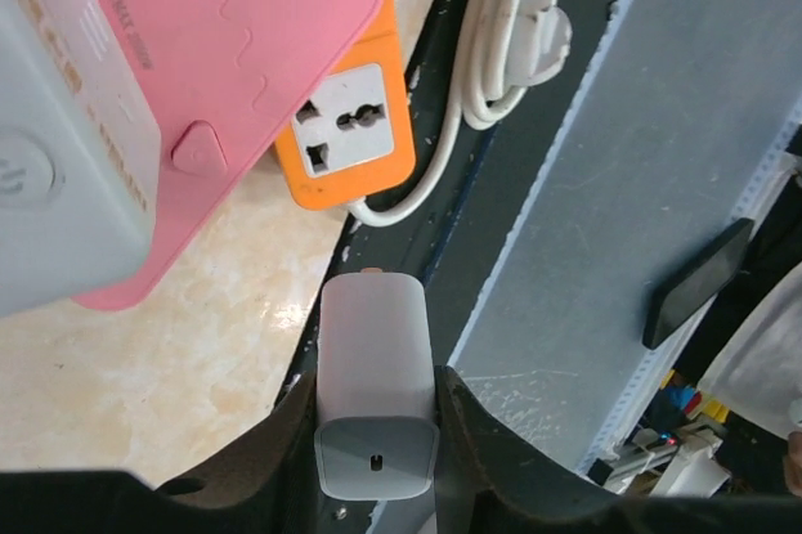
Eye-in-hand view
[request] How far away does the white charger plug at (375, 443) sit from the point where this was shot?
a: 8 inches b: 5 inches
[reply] b: 5 inches
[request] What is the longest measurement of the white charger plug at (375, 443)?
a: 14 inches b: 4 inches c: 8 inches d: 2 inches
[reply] d: 2 inches
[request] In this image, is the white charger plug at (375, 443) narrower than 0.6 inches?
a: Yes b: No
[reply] b: No
